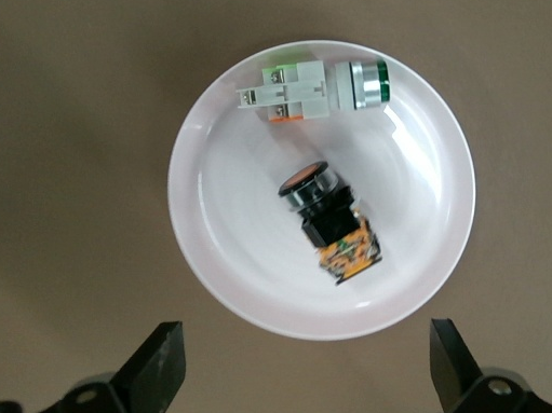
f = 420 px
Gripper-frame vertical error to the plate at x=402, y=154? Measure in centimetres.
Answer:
up 6.1
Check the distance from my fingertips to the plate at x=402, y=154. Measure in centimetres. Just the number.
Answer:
12.9
